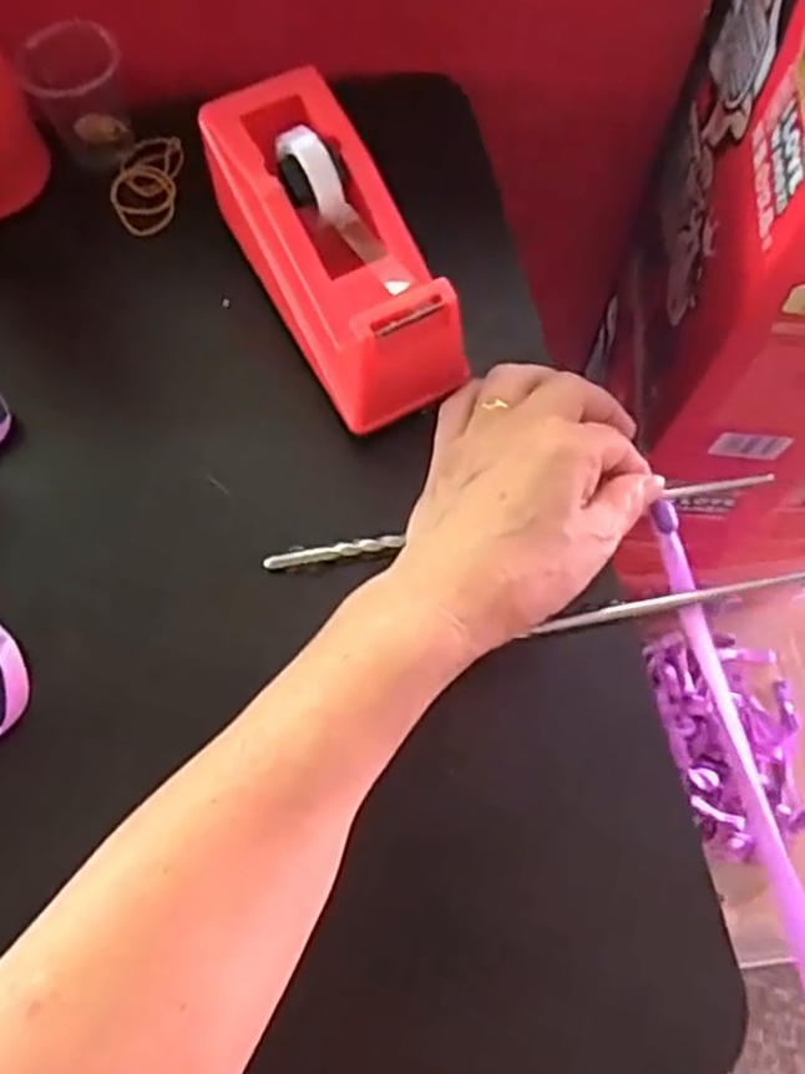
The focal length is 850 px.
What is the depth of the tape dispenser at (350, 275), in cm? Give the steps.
Endpoints: (240, 90), (425, 407)
Actual span ≈ 16.1 cm
Span in the image = √((425 − 240)² + (407 − 90)²) = 367 px
Distance = focal length × actual span / span in the image = 850 × 16.1 / 367 = 37.3 cm
